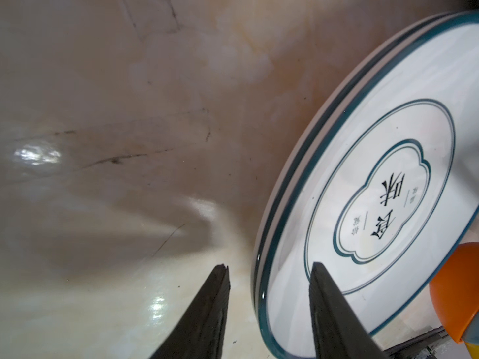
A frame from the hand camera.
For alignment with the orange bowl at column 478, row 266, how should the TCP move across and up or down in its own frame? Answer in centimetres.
The gripper should go 21.4 centimetres right and 10.7 centimetres down.
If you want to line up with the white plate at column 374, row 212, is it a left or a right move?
For the white plate at column 374, row 212, it's right.
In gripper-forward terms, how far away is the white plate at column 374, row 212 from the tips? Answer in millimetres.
46 millimetres ahead.
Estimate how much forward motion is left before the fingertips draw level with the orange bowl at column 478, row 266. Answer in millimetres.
Around 86 millimetres forward.
